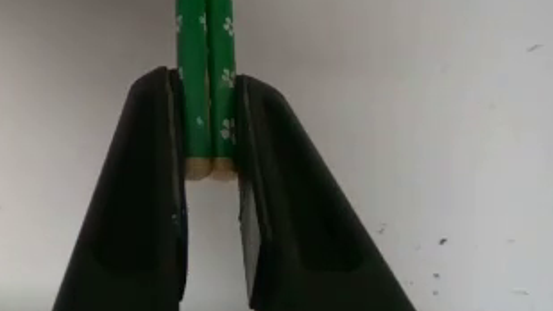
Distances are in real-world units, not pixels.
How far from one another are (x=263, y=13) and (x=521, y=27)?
0.330 ft

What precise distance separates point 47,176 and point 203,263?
0.246ft

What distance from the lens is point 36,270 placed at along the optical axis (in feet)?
0.80

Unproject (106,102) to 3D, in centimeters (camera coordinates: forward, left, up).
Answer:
(22.9, 6.9, 2.1)

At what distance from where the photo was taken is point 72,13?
0.22 metres

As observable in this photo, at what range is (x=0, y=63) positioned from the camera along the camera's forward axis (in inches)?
8.56

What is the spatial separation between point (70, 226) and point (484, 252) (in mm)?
175

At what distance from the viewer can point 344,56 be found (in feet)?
0.79

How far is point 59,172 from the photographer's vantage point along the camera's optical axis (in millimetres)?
233

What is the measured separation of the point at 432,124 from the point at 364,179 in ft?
0.12

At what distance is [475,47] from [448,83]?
1.7 cm

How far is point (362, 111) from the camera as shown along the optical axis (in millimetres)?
246

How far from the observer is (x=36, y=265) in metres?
0.24

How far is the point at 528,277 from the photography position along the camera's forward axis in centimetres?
27.8

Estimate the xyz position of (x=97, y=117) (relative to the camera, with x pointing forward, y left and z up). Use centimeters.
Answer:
(23.0, 7.3, 1.5)

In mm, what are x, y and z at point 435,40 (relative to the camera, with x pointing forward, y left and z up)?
(243, -61, 46)

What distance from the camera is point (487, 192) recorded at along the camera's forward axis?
0.26m

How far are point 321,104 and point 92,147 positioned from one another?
95mm
